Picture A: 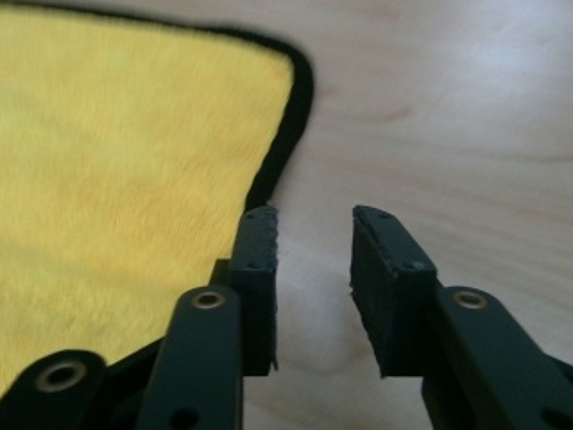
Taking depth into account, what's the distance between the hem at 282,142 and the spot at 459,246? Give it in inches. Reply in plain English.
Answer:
A string stretched from the hem at 282,142 to the spot at 459,246 would measure 3.1 in.
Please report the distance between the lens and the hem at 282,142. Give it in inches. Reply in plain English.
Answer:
In camera coordinates, the hem at 282,142 has a depth of 6.4 in.
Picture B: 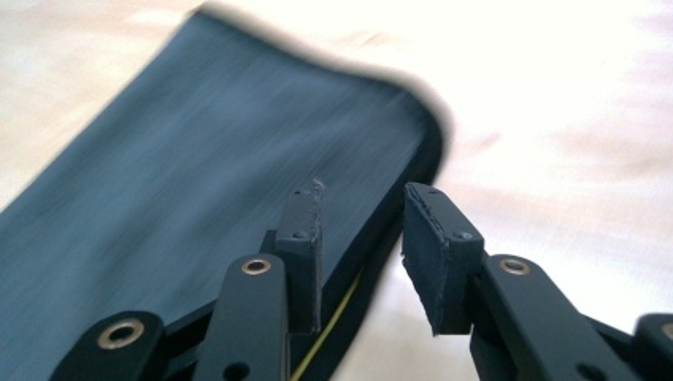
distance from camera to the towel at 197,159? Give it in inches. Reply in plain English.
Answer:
The picture puts the towel at 197,159 at a depth of 7.8 in.
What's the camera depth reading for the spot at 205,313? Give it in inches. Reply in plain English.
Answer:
The estimated depth of the spot at 205,313 from the camera is 2.6 in.
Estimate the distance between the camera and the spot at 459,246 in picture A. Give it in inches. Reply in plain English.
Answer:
Relative to the camera, the spot at 459,246 in picture A sits at a depth of 5.3 in.
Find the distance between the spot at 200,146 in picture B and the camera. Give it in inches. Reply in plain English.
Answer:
From where the picture was taken, the spot at 200,146 in picture B is about 7.9 in away.
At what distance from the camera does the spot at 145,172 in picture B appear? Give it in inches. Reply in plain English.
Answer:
The depth of the spot at 145,172 in picture B is 7.8 in.
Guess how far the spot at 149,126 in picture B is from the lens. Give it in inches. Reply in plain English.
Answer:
The camera sees the spot at 149,126 in picture B at a depth of 8.5 in.
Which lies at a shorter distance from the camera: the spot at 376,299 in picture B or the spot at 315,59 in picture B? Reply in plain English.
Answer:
Of the spot at 376,299 in picture B and the spot at 315,59 in picture B, the one in front from the camera's view is the spot at 376,299 in picture B.
